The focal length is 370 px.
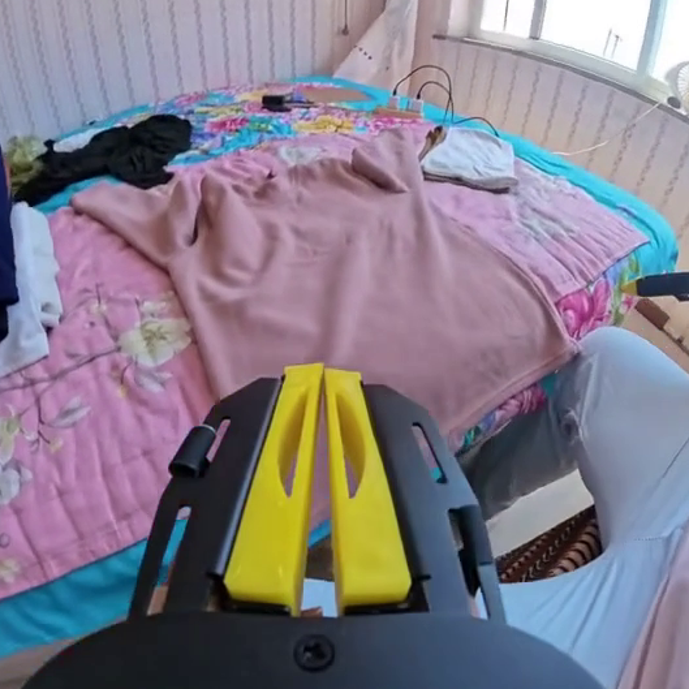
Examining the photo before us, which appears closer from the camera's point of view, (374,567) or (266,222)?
(374,567)

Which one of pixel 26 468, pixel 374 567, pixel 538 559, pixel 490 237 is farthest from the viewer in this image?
pixel 490 237

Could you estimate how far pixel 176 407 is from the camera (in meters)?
0.39

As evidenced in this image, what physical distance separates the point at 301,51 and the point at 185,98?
80.2cm

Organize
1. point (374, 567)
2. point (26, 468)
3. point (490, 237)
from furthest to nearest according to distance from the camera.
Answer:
point (490, 237) → point (26, 468) → point (374, 567)

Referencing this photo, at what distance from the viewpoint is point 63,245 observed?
61.0cm

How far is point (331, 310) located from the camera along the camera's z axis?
0.49m

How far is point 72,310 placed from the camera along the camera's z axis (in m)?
0.49

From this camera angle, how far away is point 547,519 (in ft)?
2.88

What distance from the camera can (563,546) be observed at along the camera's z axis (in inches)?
15.14

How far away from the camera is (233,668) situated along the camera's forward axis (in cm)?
3.9

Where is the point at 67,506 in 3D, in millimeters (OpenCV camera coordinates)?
(-297, 169, 298)

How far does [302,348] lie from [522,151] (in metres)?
1.17

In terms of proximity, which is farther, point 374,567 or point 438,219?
point 438,219

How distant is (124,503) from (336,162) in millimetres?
786

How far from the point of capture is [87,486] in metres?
0.32

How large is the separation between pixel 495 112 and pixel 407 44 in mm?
716

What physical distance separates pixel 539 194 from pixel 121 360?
3.322 feet

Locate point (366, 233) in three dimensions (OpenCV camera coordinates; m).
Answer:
(0.039, -0.192, 0.619)

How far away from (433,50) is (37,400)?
8.667ft

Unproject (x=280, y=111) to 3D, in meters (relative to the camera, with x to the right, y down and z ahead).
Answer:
(-0.248, -0.940, 1.298)

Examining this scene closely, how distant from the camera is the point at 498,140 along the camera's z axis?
1.03 m
